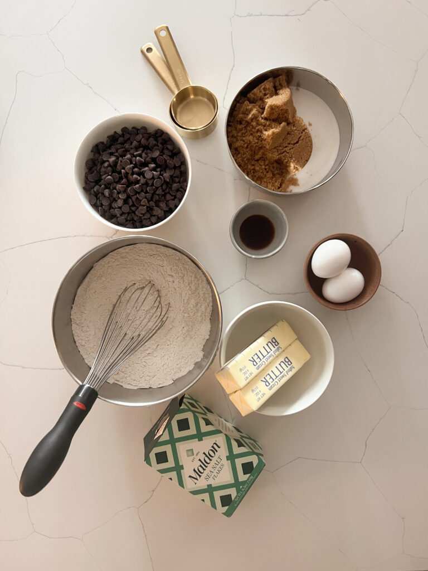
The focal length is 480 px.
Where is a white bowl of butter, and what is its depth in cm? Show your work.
Pixel: (306, 335)
Opposite edges: (247, 308), (319, 396)
Apparent span = √((319 - 247)² + (396 - 308)²) = 114 px
Actual span ≈ 14.5 cm
Distance = focal length · actual span / apparent span = 480 · 14.5 / 114 = 61.1 cm
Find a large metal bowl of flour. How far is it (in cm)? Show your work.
Pixel: (77, 358)
Opposite edges: (62, 281), (195, 381)
Apparent span = √((195 - 62)² + (381 - 281)²) = 166 px
Actual span ≈ 20.2 cm
Distance = focal length · actual span / apparent span = 480 · 20.2 / 166 = 58.4 cm
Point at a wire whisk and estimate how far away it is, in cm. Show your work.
Pixel: (108, 358)
Opposite edges: (23, 494), (152, 285)
Apparent span = √((152 - 23)² + (494 - 285)²) = 246 px
Actual span ≈ 29.4 cm
Distance = focal length · actual span / apparent span = 480 · 29.4 / 246 = 57.4 cm
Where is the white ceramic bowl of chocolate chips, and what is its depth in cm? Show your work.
Pixel: (132, 172)
Opposite edges: (110, 117), (156, 226)
Apparent span = √((156 - 110)² + (226 - 117)²) = 118 px
Actual span ≈ 14.8 cm
Distance = focal length · actual span / apparent span = 480 · 14.8 / 118 = 60.2 cm
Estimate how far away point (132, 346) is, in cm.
60.0
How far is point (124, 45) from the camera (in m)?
0.656
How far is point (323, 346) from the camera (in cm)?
60.8
